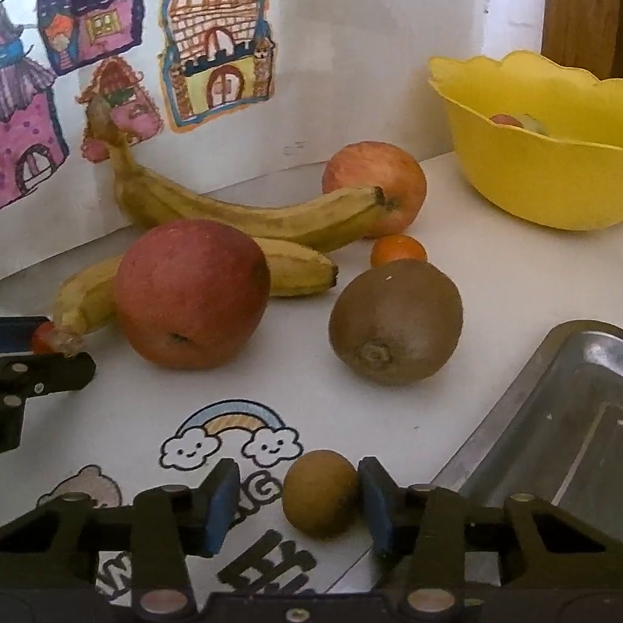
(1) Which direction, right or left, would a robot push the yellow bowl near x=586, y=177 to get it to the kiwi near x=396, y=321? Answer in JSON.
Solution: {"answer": "left"}
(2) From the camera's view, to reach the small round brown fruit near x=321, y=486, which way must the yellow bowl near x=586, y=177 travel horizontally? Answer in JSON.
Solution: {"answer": "left"}
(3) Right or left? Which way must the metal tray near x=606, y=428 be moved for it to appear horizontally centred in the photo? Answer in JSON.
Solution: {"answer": "left"}
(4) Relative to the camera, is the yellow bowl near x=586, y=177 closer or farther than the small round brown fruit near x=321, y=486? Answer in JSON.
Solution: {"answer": "farther"}
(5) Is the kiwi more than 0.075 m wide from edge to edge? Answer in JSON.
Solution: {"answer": false}
